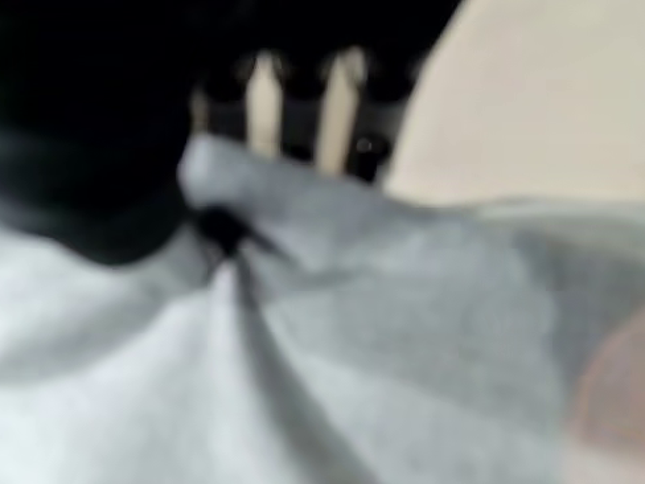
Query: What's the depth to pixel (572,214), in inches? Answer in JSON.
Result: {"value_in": 4.7}
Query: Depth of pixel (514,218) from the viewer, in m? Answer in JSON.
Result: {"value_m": 0.114}
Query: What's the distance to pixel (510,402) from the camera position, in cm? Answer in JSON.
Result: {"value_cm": 9.9}
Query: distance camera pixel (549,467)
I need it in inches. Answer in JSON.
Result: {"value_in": 3.7}
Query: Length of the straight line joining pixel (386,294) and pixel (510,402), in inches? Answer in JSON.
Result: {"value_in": 1.4}
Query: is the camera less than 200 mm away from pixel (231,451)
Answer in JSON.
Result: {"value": true}
